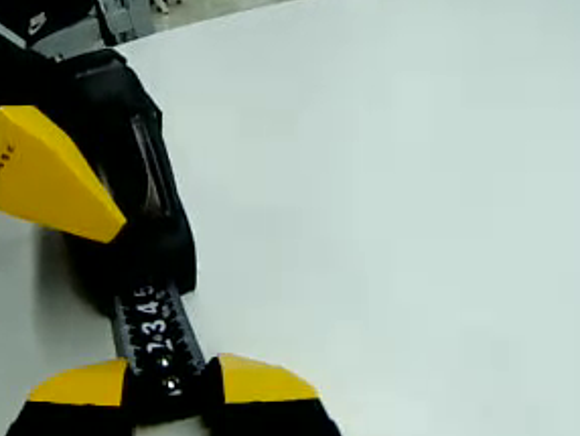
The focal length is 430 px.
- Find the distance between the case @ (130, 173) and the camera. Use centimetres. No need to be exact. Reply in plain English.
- About 14 cm from the camera.
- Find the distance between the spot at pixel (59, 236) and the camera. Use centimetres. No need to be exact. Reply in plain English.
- About 19 cm from the camera.
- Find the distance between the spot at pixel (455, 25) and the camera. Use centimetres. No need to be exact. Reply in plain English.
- About 39 cm from the camera.
